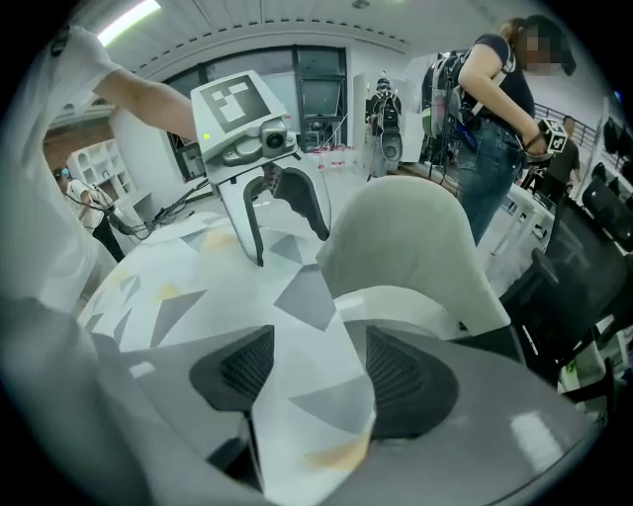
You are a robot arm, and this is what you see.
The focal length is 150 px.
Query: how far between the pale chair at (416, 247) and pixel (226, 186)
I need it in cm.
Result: 36.4 cm.
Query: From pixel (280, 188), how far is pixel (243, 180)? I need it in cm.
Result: 5.7 cm.
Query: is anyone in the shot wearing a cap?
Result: Yes, the person standing on the right has a dark cap on.
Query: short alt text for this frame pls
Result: Gripper view of a busy workspace
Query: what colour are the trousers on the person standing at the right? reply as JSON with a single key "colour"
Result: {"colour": "blue"}
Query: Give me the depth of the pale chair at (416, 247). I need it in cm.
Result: 30.3 cm.
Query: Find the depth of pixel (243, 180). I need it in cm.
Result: 13.6 cm.
